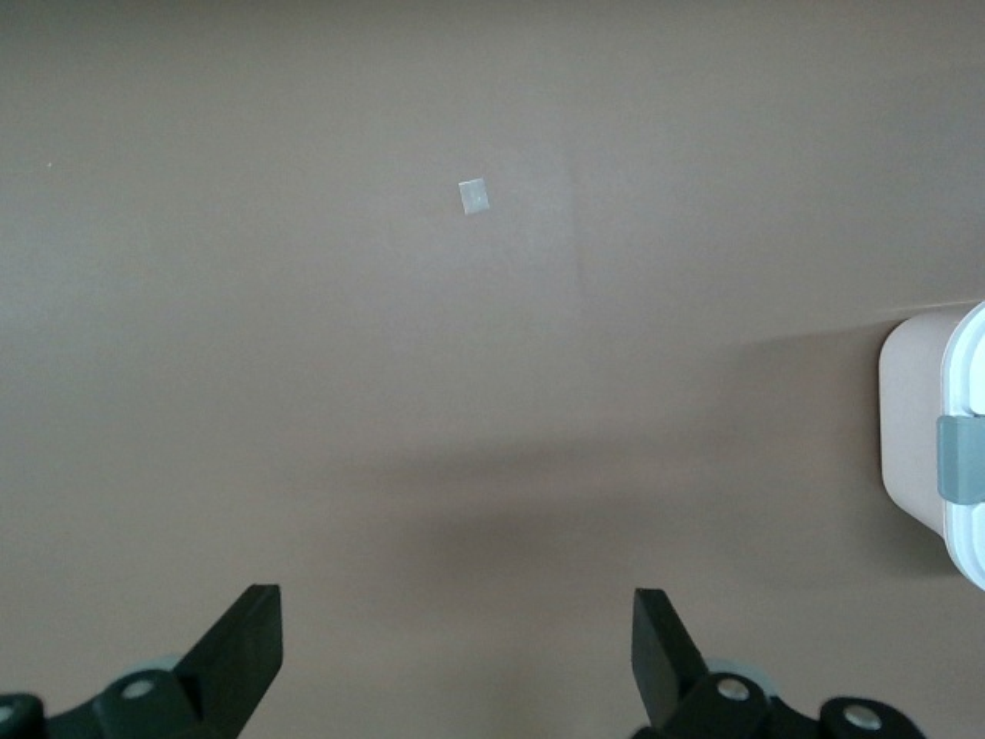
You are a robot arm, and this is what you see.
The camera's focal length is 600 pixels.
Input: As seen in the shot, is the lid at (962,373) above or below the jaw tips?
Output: Above
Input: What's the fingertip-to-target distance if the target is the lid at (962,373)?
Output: About 432 mm
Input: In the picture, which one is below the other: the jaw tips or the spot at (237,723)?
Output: The spot at (237,723)
